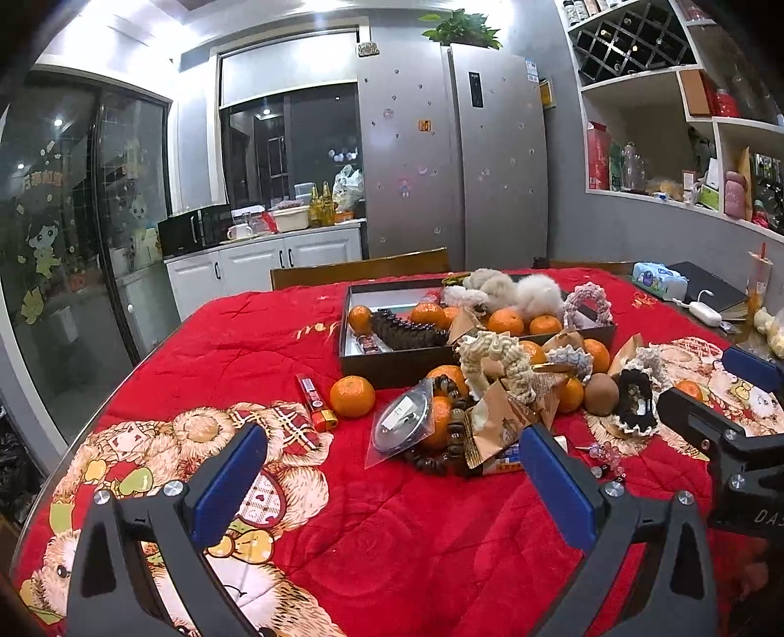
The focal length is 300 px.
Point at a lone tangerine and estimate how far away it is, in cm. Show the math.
Location: (352, 396)
Edge pixels: (330, 397), (375, 397)
Span in the image = 375 - 330 = 45 px
Physical span ≈ 3.8 cm
Depth = focal length × physical span / span in the image = 300 × 3.8 / 45 = 25.3 cm
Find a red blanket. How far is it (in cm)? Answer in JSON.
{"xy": [235, 353], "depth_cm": 35.3}
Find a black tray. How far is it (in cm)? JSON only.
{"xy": [392, 368], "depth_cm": 26.7}
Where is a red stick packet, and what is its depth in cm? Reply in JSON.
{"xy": [313, 401], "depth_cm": 25.2}
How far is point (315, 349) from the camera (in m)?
0.348
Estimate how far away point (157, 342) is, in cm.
158.5
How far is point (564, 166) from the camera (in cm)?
109.5
